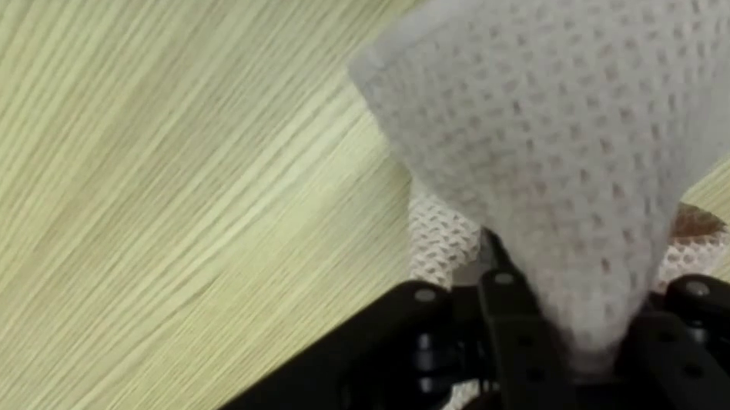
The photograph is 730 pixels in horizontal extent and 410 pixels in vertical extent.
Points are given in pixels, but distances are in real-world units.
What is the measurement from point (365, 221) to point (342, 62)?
0.237 feet

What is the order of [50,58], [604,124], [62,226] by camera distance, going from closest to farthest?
[604,124], [50,58], [62,226]

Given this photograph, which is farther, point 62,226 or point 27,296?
point 27,296

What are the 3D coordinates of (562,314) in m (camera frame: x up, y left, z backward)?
(-0.022, -0.040, -0.112)

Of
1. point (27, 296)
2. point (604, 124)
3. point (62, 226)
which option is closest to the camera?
point (604, 124)

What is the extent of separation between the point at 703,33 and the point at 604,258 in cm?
4.9

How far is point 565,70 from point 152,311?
0.246m

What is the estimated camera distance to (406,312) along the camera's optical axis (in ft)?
0.373

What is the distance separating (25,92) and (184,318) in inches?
4.89

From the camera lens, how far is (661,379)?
0.083 metres

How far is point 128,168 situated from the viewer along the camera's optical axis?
0.813 ft

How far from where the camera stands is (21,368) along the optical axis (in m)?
0.323

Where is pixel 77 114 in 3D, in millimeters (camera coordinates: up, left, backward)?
(37, 114, -237)

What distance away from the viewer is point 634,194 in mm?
108

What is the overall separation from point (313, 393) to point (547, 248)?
5.6cm

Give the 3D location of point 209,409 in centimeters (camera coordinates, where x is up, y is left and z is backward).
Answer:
(-11.5, 8.6, -32.8)

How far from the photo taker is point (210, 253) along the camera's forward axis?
26.8 centimetres

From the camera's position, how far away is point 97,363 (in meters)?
0.315

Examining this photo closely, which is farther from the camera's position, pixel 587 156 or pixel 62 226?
pixel 62 226

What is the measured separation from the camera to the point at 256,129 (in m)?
0.232

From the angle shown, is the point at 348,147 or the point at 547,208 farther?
the point at 348,147

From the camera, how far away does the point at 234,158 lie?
0.788 feet

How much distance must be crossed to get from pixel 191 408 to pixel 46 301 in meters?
0.096
